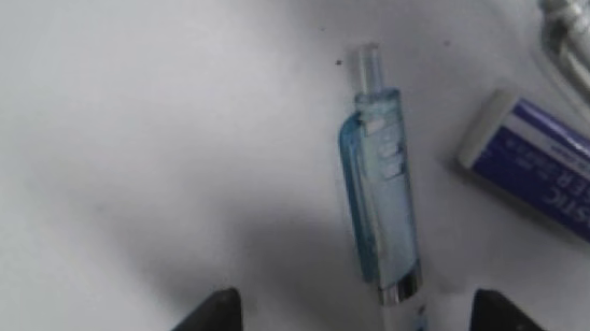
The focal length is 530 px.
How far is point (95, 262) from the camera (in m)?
0.14
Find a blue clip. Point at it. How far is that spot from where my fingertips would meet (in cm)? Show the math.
Where the fingertips would meet: pixel (354, 325), depth ≈ 12.0 cm
Blue clip: pixel (355, 187), depth ≈ 12.7 cm
Forward = object depth - fingertip depth = 12.7 - 12.0 = 0.7 cm
Right of the fingertips ≈ 0.1 cm
Down from the fingertips ≈ -3.1 cm
Distance = √(forward² + right² + down²) = √(0.7² + 0.1² + (-3.1)²) = 3.2 cm
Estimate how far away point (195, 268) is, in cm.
13.9
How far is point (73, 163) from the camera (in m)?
0.13
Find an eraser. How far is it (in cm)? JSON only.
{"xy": [563, 174], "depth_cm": 12.4}
